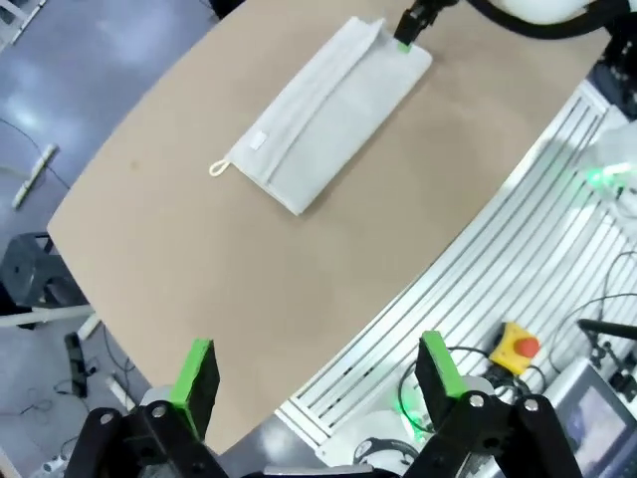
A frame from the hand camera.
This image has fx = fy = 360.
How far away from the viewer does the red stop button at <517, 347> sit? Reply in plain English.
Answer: From the lens, the red stop button at <517, 347> is about 56.9 cm away.
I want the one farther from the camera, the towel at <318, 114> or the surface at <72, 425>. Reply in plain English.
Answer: From the camera's viewpoint, the farther of the towel at <318, 114> and the surface at <72, 425> is the surface at <72, 425>.
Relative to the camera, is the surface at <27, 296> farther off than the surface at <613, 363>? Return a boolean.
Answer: True
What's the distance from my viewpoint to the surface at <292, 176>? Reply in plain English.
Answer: The distance from the camera to the surface at <292, 176> comes out to 57.2 cm.
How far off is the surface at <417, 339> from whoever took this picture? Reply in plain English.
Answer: The estimated depth of the surface at <417, 339> from the camera is 66.7 cm.
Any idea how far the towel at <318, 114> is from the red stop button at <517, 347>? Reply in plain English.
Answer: distance from the towel at <318, 114> to the red stop button at <517, 347> is roughly 53.9 cm
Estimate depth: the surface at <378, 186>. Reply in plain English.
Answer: The surface at <378, 186> lies at roughly 55.5 cm from the camera.
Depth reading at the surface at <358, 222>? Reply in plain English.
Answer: The distance from the camera to the surface at <358, 222> is 55.6 cm.
